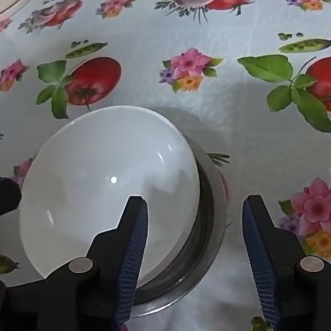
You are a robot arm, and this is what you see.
Going straight from the shiny steel basin at <211, 226> to the spot at pixel <101, 22> covers 309 millimetres.
The distance from the camera to the spot at pixel <200, 17> comes out to 319 millimetres.
For the spot at pixel <101, 22> versus the shiny steel basin at <211, 226>, closer to the camera is the shiny steel basin at <211, 226>.
The spot at pixel <192, 55> sits deeper in the scene than the spot at pixel <315, 248>, by 109 millimetres.
In this image, the depth of the spot at pixel <214, 318> is roughly 184 millimetres.
The camera is separated from the spot at pixel <304, 294> by 72 millimetres.
The real-world distance between the spot at pixel <304, 294> and the spot at pixel <315, 248> is approximately 129 millimetres.
